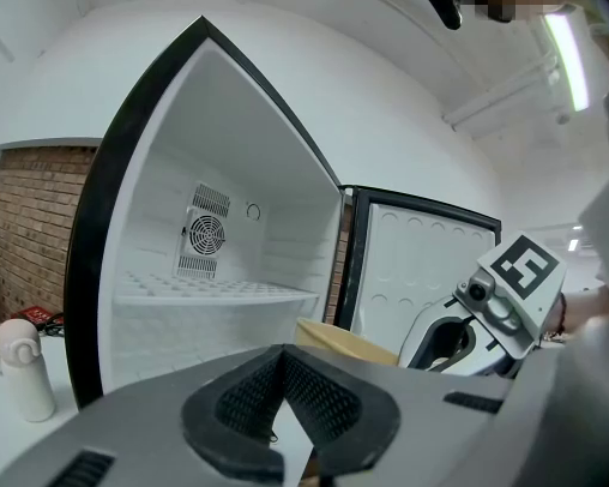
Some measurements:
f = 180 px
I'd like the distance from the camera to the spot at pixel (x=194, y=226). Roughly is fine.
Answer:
31 cm
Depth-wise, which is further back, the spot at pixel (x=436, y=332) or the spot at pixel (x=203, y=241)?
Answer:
The spot at pixel (x=203, y=241)
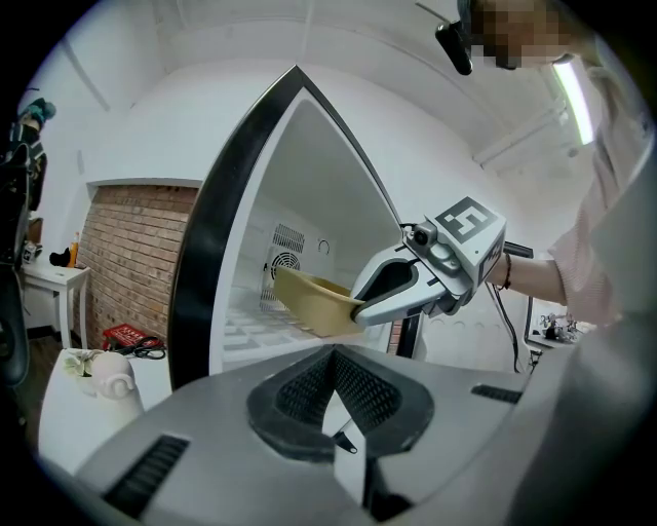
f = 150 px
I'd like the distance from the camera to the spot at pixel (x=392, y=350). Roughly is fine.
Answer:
33 cm
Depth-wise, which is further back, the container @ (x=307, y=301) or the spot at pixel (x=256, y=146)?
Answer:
The container @ (x=307, y=301)
